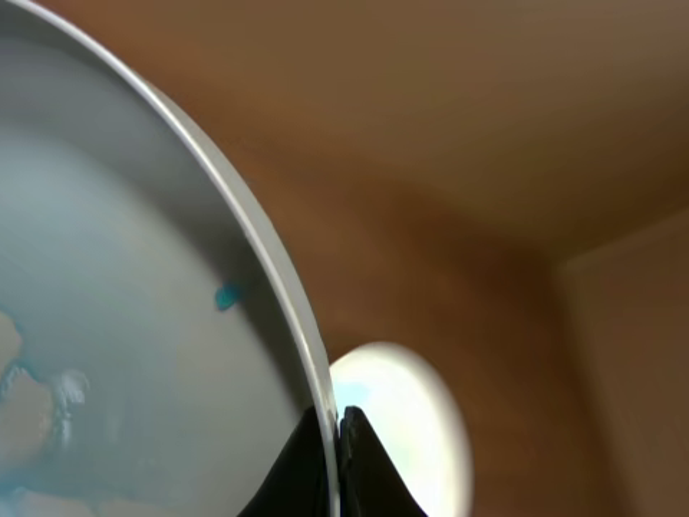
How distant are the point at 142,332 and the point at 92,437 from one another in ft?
0.112

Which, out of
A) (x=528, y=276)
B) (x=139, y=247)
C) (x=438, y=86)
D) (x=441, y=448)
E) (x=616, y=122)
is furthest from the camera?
(x=528, y=276)

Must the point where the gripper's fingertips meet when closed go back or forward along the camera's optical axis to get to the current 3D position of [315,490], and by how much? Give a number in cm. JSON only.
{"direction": "back", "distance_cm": 3.1}

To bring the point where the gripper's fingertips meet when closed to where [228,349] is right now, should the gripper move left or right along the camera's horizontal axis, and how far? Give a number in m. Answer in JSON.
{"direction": "left", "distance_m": 0.026}

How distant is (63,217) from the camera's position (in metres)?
0.120

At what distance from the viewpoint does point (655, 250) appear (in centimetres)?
73.6

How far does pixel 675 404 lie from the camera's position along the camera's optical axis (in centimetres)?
67.0

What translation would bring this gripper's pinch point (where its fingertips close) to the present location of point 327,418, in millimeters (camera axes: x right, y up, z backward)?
(0, 8, 17)

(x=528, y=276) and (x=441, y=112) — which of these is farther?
(x=528, y=276)

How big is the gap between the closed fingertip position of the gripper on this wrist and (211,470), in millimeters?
45

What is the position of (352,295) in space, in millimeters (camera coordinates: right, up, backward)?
(8, -39, -496)

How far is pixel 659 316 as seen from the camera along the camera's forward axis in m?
0.711

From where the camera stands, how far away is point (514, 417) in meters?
0.594

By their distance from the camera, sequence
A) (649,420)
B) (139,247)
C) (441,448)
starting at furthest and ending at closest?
(649,420)
(441,448)
(139,247)

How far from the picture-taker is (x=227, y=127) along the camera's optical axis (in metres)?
0.484

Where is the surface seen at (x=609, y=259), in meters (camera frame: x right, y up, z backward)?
(0.442, -0.001, -0.784)

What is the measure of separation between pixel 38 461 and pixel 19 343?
3.3 centimetres

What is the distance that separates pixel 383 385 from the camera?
17.60 inches

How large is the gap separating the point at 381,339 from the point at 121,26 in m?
0.407

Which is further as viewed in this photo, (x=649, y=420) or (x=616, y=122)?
(x=649, y=420)

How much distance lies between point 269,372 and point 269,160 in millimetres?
420

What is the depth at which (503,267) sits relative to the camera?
0.770 metres

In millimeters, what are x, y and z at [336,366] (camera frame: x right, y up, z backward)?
(-7, -96, -412)

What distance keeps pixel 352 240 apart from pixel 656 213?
0.528 meters

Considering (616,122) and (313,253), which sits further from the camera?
(616,122)

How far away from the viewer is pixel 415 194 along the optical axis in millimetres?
683

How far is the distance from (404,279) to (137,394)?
1.531ft
